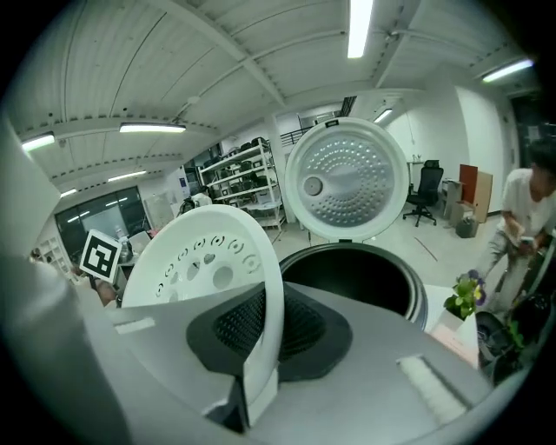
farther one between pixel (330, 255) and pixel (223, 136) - pixel (223, 136)
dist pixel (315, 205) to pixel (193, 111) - 10.1 ft
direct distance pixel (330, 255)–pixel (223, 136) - 12.8 ft
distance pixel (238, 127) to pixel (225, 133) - 1.4 ft
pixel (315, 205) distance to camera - 1.0 ft
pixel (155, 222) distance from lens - 13.2 ft
